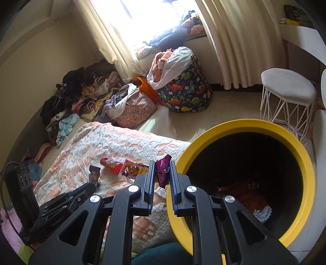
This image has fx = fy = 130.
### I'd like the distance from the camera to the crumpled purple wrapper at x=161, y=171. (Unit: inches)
5 inches, roughly.

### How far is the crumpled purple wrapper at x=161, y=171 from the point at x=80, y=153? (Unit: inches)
Roughly 22 inches in a straight line.

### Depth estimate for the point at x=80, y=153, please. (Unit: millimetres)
The point at x=80, y=153 sits about 506 millimetres away.

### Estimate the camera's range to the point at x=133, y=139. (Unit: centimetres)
It's about 39 centimetres away.

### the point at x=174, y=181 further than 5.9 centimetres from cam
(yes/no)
yes

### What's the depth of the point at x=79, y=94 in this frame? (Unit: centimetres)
Maybe 139 centimetres.

